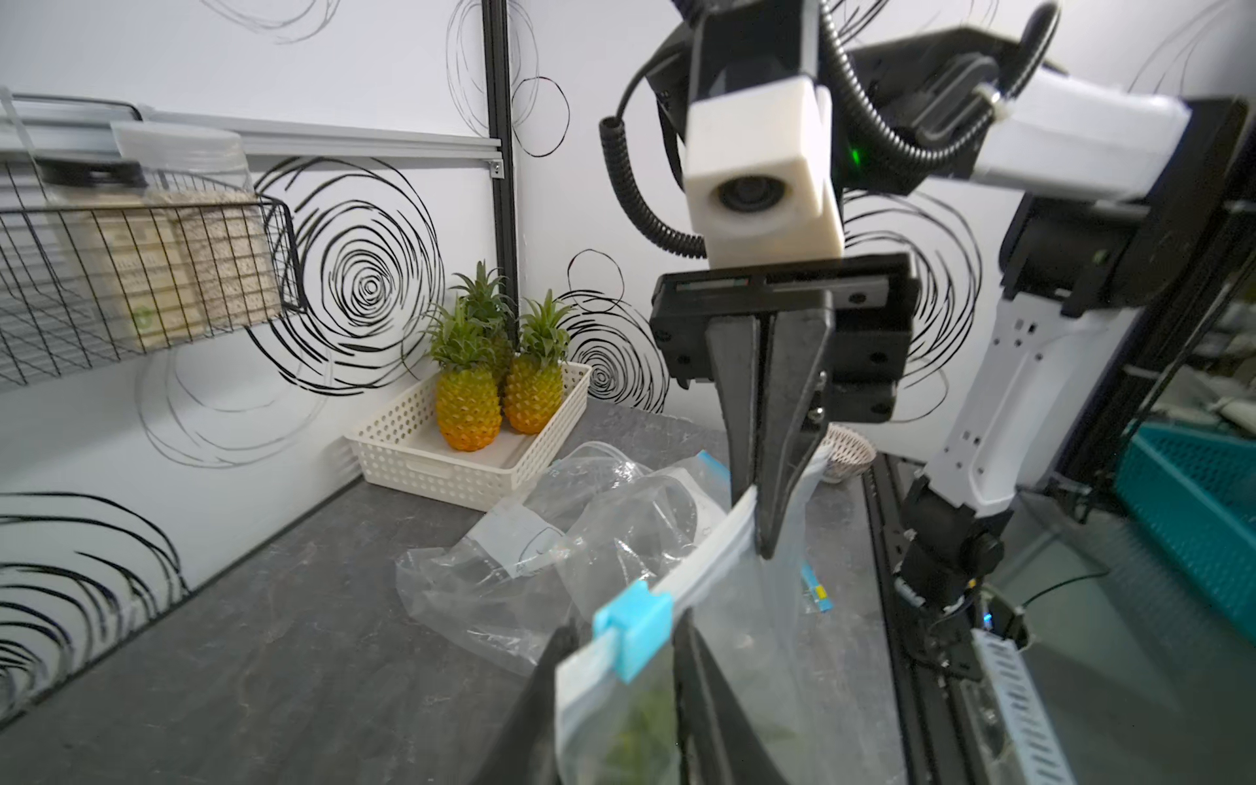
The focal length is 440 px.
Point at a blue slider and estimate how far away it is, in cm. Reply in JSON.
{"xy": [632, 628], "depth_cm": 7.7}
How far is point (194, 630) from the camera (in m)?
0.438
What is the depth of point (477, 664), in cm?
42.7
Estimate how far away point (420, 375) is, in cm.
77.1
